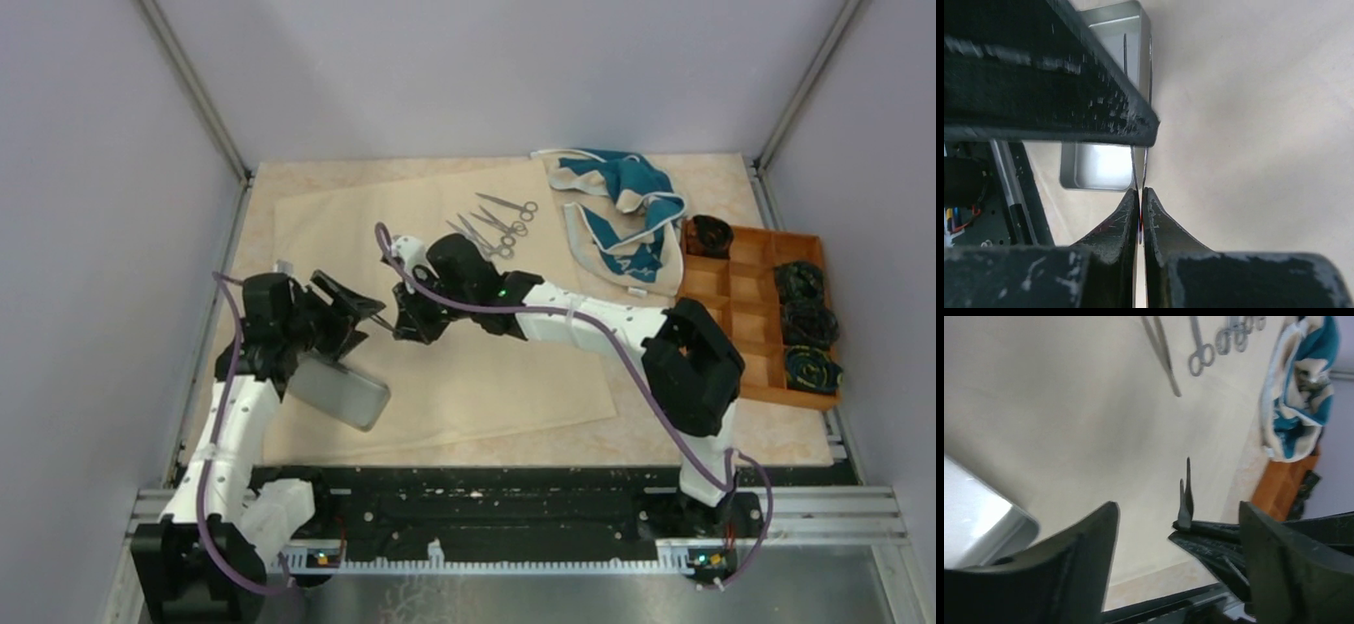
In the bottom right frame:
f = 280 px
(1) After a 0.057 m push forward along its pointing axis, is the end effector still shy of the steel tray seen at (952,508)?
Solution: No
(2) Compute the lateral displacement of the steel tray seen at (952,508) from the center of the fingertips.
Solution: Estimate: 0.162 m left.
